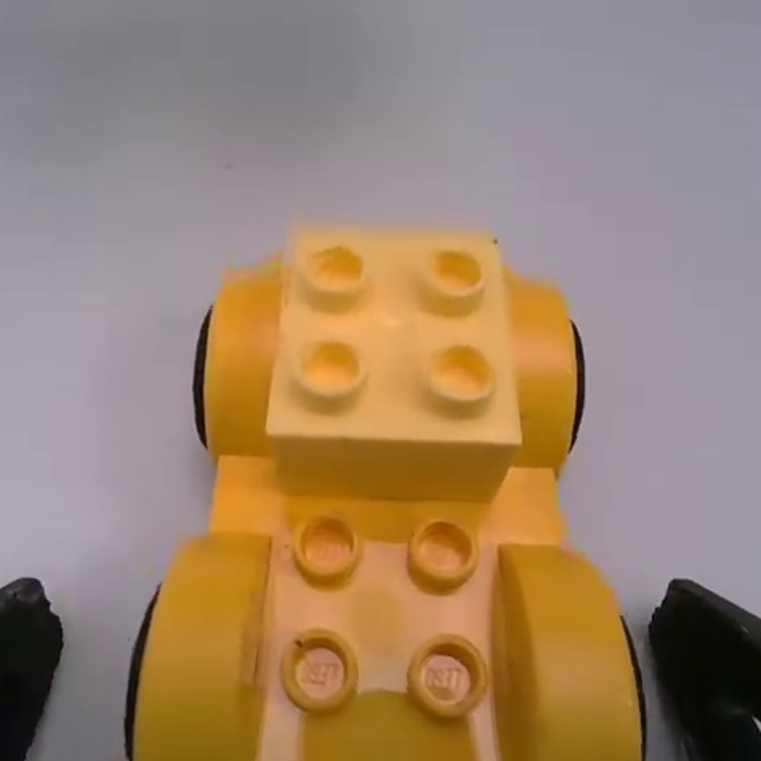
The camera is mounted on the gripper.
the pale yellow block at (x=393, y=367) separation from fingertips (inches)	1.6
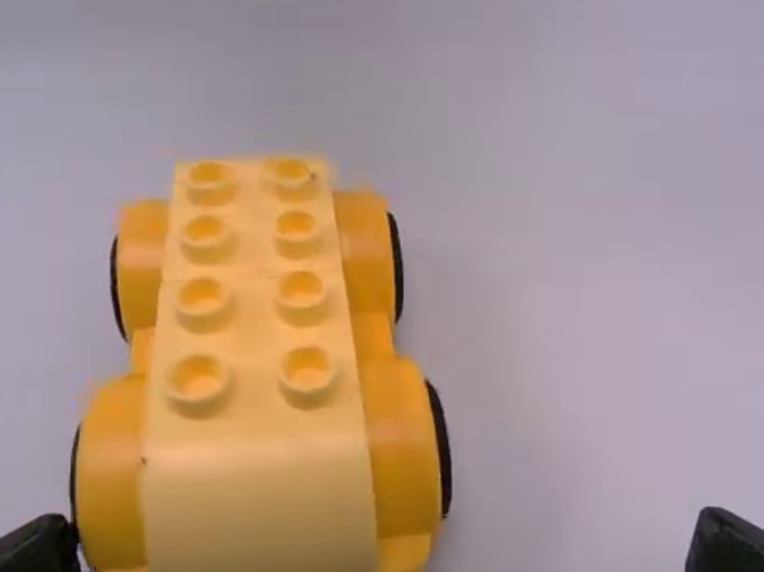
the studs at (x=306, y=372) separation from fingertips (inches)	1.1
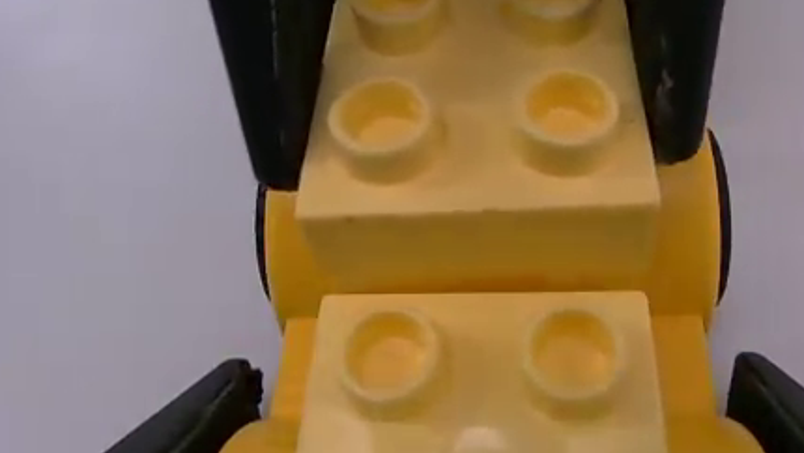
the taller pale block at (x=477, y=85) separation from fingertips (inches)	1.8
